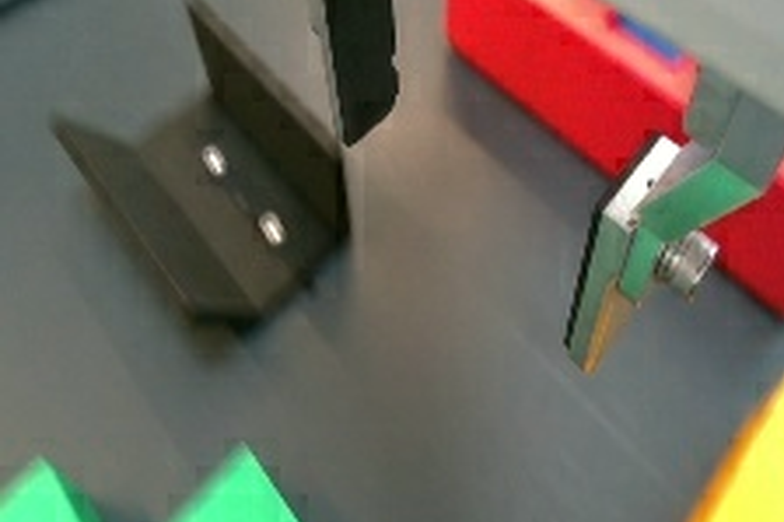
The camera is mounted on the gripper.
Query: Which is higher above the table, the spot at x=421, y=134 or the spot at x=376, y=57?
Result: The spot at x=376, y=57.
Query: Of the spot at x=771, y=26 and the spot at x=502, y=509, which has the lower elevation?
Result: The spot at x=502, y=509.
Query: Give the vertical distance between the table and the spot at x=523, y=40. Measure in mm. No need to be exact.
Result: Roughly 33 millimeters.
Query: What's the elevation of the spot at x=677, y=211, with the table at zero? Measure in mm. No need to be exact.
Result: Roughly 145 millimeters.
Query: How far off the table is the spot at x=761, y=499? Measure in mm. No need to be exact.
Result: Roughly 36 millimeters.
